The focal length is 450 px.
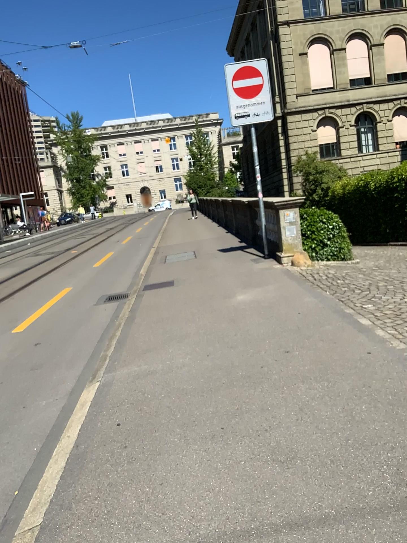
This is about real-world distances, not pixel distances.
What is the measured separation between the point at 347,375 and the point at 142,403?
145cm

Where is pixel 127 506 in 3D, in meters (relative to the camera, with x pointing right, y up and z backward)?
(-0.37, -1.13, -2.17)

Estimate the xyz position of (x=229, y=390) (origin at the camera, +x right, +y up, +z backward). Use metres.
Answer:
(0.18, -0.85, -3.23)

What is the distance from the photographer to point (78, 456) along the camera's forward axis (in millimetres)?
2699

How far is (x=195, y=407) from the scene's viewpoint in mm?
3057

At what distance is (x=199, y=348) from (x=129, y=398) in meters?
0.97

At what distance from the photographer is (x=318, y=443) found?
2422 mm

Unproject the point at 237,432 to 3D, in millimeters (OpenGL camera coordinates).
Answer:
(193, -950, -2654)

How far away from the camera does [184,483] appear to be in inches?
89.2

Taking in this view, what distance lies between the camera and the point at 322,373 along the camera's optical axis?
3.23 m

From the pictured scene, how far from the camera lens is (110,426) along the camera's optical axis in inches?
117

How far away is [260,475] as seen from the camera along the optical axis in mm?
2234

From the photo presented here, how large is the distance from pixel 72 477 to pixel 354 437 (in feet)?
5.08

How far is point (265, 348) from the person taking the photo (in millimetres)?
3895

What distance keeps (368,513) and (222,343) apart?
235cm

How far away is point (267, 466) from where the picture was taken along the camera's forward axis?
7.52 ft
